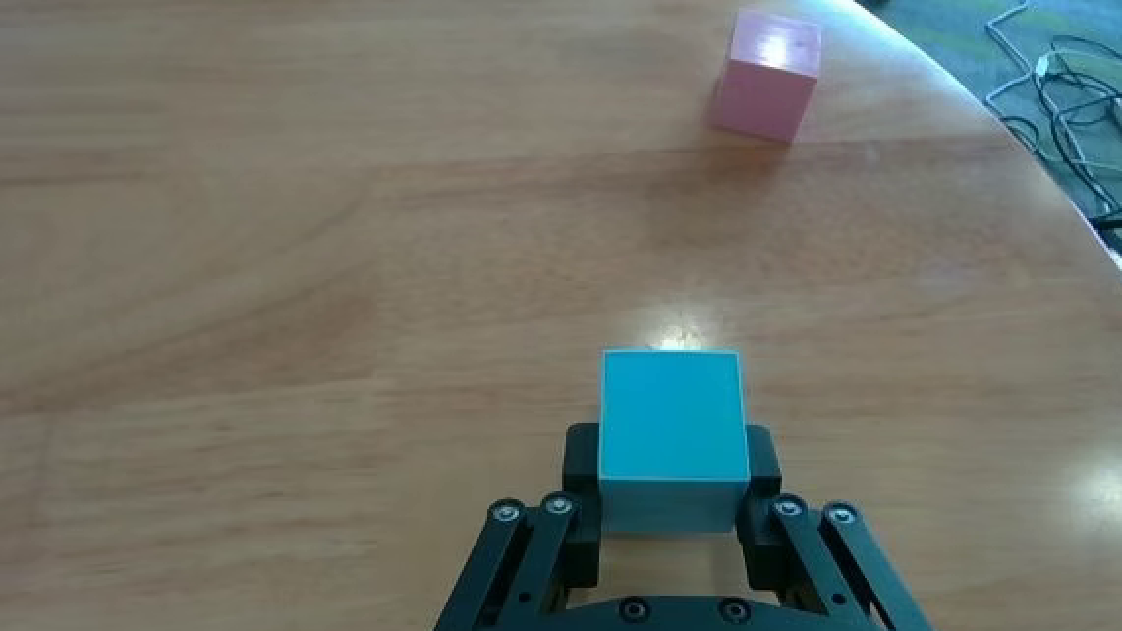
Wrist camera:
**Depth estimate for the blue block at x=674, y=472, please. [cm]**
15.2 cm

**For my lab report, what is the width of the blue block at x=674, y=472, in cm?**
2.9 cm

